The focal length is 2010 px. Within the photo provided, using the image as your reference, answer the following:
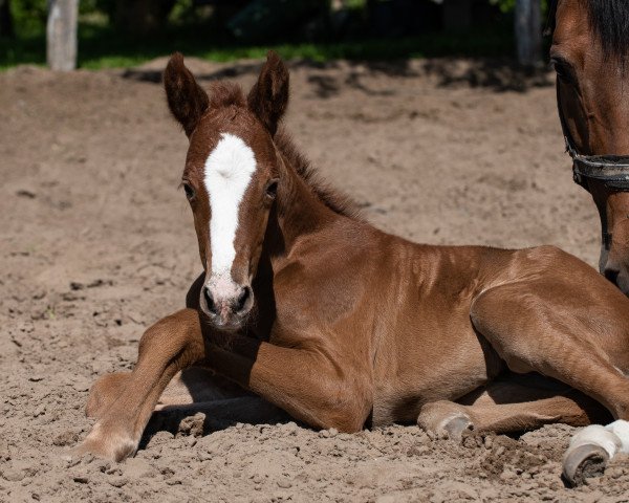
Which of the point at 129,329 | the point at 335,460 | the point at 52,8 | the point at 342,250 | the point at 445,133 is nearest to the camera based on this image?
the point at 335,460

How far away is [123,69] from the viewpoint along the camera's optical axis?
27531 millimetres

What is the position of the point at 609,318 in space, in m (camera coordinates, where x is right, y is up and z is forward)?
(1.37, -0.31, 9.34)

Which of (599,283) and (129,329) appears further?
(129,329)

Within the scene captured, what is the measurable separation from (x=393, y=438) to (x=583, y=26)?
208 centimetres

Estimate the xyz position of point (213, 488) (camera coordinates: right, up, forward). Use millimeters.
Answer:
(-392, -920, 7801)

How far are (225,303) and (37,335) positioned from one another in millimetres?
4367

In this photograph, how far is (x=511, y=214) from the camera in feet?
55.7

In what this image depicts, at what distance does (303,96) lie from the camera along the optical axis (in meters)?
24.3

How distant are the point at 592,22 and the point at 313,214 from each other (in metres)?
1.91

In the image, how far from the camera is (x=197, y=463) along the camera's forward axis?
8227 millimetres

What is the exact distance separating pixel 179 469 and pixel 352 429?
127 centimetres

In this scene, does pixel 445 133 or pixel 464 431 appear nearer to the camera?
pixel 464 431

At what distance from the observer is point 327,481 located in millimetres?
7980

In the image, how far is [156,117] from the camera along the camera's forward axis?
76.0 feet

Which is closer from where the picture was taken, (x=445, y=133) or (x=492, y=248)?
(x=492, y=248)

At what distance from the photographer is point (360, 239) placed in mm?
10367

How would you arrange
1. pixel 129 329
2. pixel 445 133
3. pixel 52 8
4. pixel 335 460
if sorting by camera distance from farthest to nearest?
pixel 52 8, pixel 445 133, pixel 129 329, pixel 335 460

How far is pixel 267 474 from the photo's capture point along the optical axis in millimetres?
8023

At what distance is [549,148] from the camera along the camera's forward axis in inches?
795

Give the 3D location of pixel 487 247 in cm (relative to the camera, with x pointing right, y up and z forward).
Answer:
(92, 2, 1071)

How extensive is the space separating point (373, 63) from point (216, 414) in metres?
18.0

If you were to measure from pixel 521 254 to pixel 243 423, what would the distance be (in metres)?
1.85
